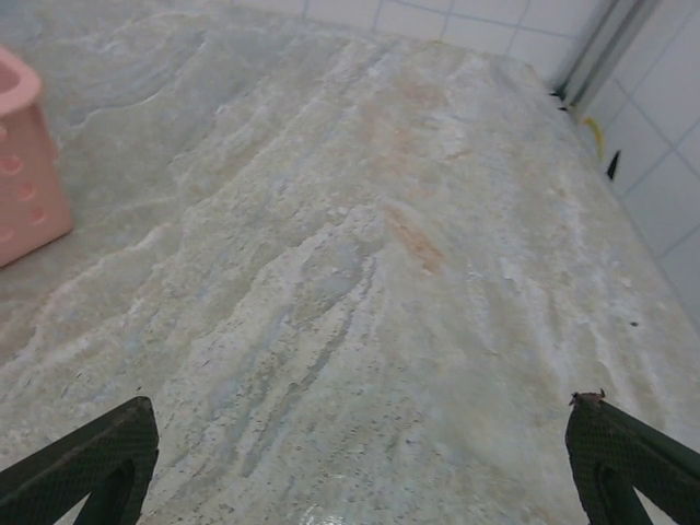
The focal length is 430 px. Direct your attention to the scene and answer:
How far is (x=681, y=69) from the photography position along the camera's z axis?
381 millimetres

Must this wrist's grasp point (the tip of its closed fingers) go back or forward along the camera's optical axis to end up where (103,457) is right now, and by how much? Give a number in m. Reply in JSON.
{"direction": "back", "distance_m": 0.019}

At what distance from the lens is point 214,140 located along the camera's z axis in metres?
0.290

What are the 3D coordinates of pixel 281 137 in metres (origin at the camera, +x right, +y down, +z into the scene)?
(-0.052, -0.090, 0.306)

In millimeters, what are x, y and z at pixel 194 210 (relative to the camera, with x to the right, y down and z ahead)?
(-93, -31, 248)

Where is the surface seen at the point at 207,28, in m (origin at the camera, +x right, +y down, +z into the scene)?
(-0.133, -0.211, 0.383)

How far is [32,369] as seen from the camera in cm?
17.6

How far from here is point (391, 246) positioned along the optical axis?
26.2cm

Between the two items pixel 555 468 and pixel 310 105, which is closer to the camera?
pixel 555 468

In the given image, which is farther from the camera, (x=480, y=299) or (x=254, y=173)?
(x=254, y=173)

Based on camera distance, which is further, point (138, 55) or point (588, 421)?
point (138, 55)

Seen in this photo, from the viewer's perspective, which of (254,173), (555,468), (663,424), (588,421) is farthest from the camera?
(254,173)

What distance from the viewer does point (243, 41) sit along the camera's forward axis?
1.256 feet

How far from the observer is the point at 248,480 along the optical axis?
0.168 metres

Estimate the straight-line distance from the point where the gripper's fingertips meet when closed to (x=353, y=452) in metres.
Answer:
0.099

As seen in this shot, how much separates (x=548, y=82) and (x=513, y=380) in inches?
16.64

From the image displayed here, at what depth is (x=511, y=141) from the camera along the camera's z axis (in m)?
0.368

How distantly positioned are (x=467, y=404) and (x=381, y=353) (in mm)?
48

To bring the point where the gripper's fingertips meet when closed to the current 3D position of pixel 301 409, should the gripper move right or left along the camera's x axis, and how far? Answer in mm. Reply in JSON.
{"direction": "left", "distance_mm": 25}

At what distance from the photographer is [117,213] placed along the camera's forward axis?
0.235 meters

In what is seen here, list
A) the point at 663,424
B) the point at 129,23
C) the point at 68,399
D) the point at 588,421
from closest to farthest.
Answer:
1. the point at 588,421
2. the point at 68,399
3. the point at 663,424
4. the point at 129,23

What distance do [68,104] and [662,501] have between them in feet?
1.154

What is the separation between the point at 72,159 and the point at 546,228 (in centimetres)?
31.1

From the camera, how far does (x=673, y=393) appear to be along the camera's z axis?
9.31 inches

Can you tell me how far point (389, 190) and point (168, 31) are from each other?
249 millimetres

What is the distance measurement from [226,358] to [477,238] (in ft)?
0.570

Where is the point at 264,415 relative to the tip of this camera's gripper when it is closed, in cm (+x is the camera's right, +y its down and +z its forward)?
(-4.1, 3.0, 9.0)
